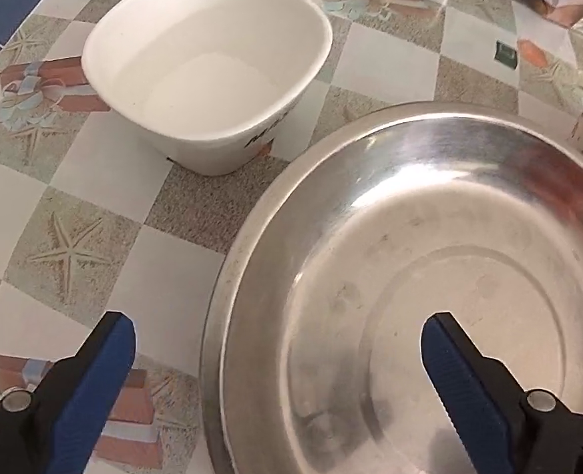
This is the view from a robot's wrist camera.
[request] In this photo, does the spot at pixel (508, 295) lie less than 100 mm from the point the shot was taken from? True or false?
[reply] False
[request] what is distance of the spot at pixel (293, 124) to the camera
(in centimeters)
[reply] ~22.9 cm
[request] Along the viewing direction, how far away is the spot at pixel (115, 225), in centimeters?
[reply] ~20.1 cm
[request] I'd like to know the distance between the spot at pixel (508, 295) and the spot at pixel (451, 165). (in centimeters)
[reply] ~6.9 cm
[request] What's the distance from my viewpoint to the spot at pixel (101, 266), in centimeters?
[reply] ~19.3 cm
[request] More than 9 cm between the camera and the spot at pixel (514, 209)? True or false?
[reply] True
